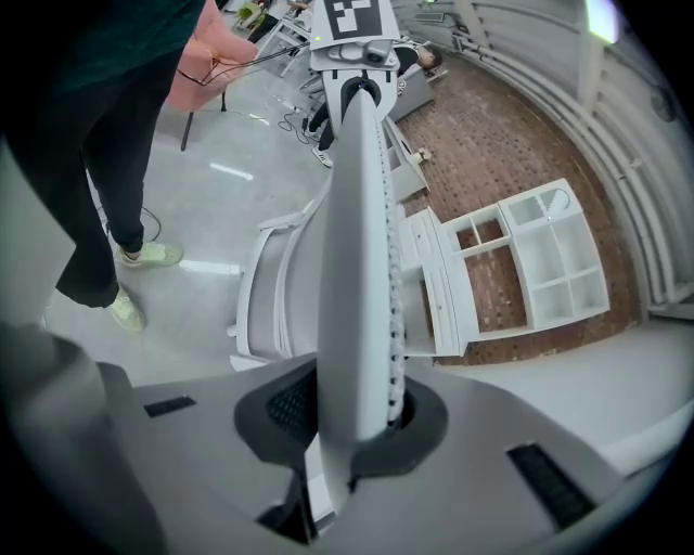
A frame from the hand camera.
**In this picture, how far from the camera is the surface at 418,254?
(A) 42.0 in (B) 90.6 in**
A

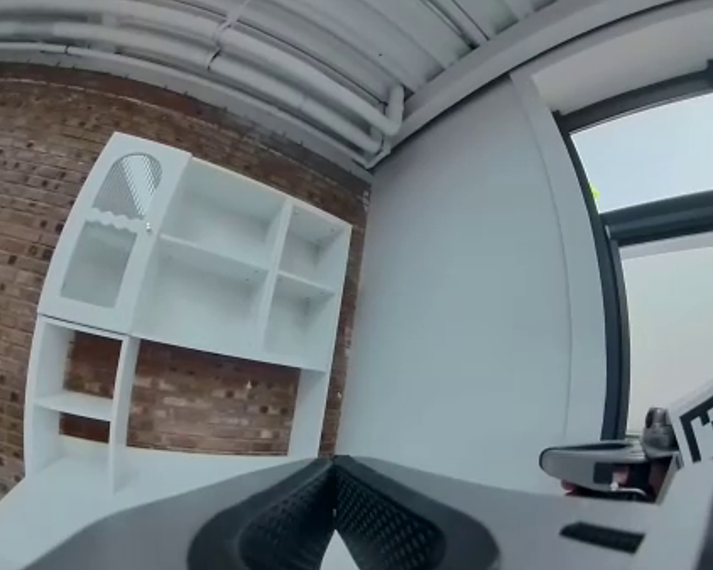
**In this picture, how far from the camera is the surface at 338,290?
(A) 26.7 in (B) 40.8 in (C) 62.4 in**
B

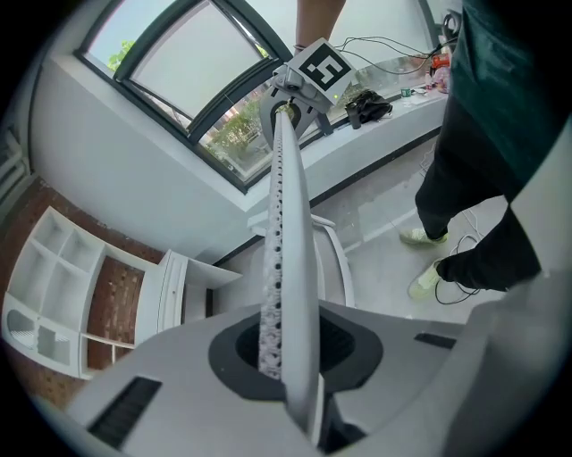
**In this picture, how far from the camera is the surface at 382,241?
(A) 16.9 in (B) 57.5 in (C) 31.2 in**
C

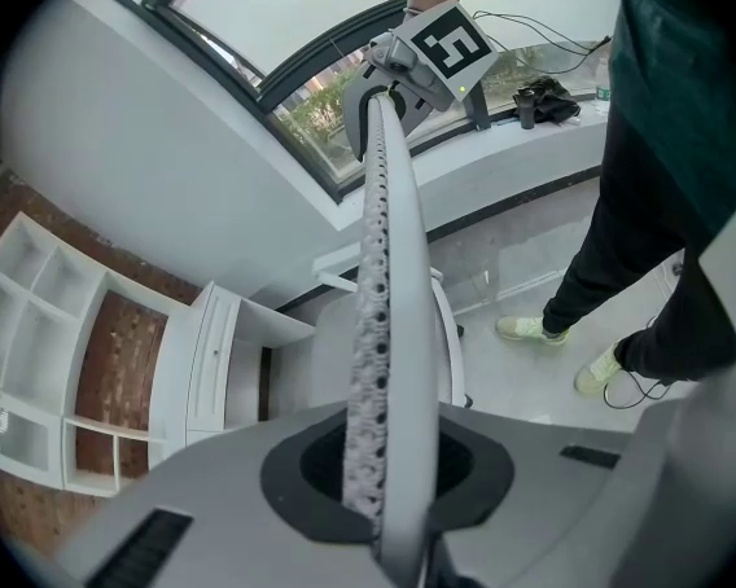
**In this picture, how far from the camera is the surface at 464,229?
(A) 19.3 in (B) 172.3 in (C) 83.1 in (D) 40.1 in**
D

